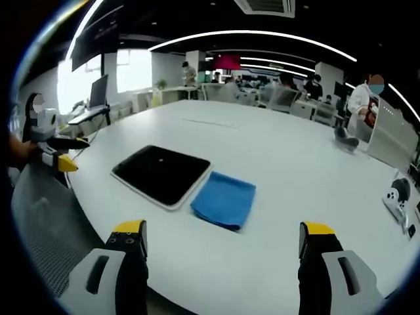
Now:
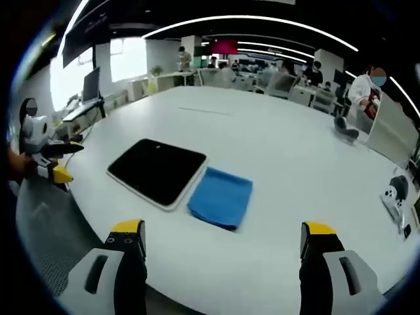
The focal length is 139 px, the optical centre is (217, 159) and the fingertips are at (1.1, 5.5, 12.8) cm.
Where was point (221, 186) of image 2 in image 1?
[225, 190]
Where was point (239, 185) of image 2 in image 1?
[242, 188]
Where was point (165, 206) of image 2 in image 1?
[168, 206]
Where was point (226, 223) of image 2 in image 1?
[229, 223]
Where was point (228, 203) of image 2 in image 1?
[231, 205]
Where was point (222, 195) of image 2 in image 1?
[226, 197]
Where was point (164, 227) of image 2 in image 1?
[167, 226]
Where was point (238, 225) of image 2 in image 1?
[242, 225]
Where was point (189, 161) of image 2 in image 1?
[193, 167]
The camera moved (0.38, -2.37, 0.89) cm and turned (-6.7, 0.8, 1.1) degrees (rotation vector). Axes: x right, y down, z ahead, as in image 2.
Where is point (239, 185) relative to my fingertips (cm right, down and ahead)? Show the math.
In image 1: (242, 188)
Lens distortion: small
Without the rotation = (242, 188) rotated by (6.7, -0.8, -1.1) degrees = (240, 171)
Shift in y = 171 - 185 = -14 px
Pixels from centre = 171 - 159 = 12 px
Depth = (focal length × move down - pixels from centre × move ahead) / shift = (139 × (-2.37) - 12 × 0.89) / (-14) = (-329.43 - 10.68) / (-14) = -340.11 / (-14) = 24.3 cm
Right of the camera = (x - centre x) × depth / focal length = (239 - 217) × 24.3 / 139 = 3.8 cm
Down from the camera = (y - centre y) × depth / focal length = (185 - 159) × 24.3 / 139 = 4.5 cm
Offset = (right, down, depth) - fingertips = (3.8, 4.5, 24.3) - (1.1, 5.5, 12.8) = (2.7, -1.0, 11.5) cm
Between the fingers? no
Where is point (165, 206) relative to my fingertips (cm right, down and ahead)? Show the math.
In image 1: (168, 206)
Lens distortion: small
Without the rotation = (168, 206) rotated by (6.7, -0.8, -1.1) degrees = (168, 190)
Shift in y = 190 - 206 = -16 px
Pixels from centre = 190 - 159 = 31 px
Depth = (focal length × move down - pixels from centre × move ahead) / shift = (139 × (-2.37) - 31 × 0.89) / (-16) = (-329.43 - 27.59) / (-16) = -357.02 / (-16) = 22.3 cm
Right of the camera ≈ -9.4 cm
Down from the camera ≈ 8.2 cm
Offset = (right, down, depth) - fingertips = (-9.4, 8.2, 22.3) - (1.1, 5.5, 12.8) = (-10.5, 2.7, 9.5) cm
Between the fingers? no
